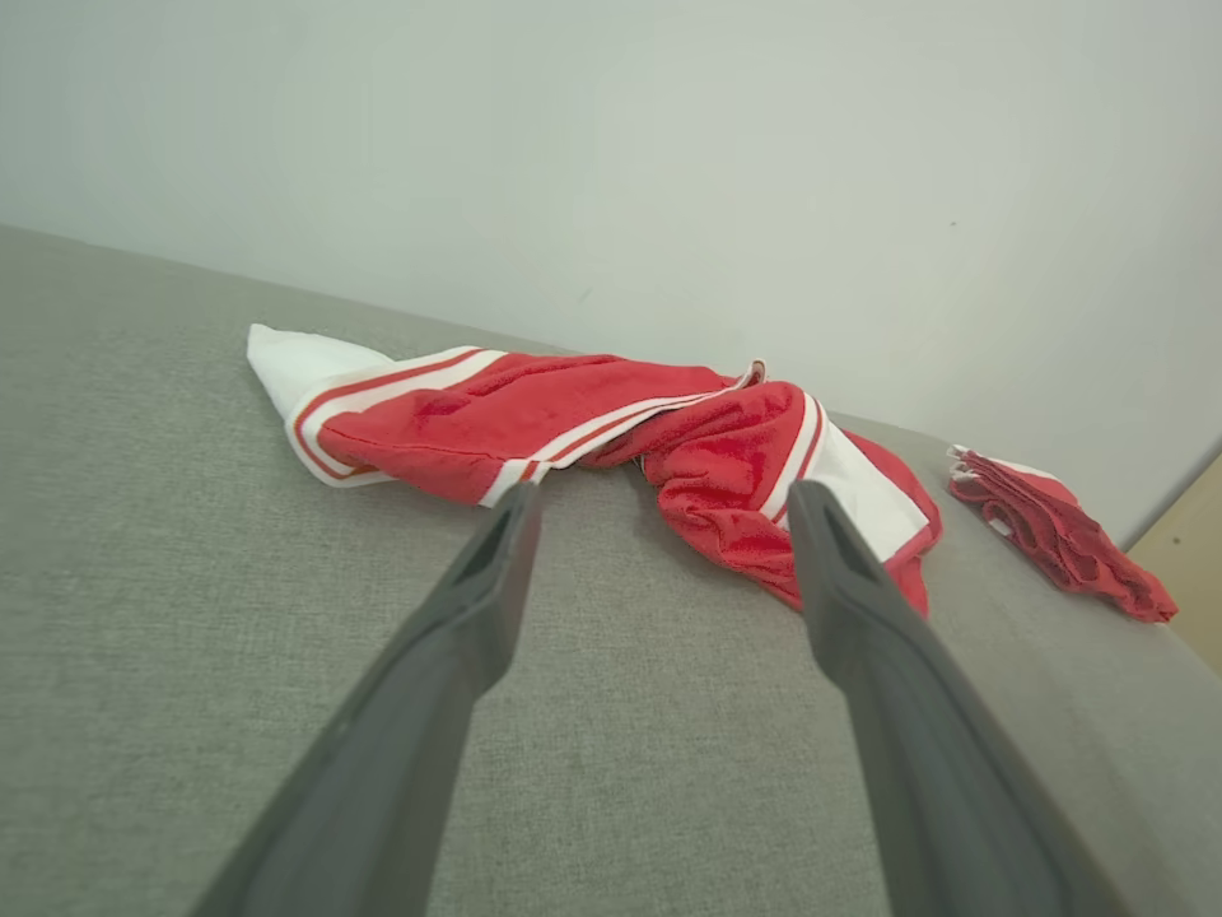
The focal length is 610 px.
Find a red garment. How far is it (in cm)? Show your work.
Location: (1030, 507)
Opposite edges: (960, 447), (1159, 622)
Span in pixels = sqrt((1159 - 960)^2 + (622 - 447)^2) = 265 px
True span ≈ 20.2 cm
Distance from the camera = focal length * true span / span in pixels = 610 * 20.2 / 265 = 46.5 cm
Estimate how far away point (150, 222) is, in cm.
48.0
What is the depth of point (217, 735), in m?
0.164
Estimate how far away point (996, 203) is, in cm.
70.3
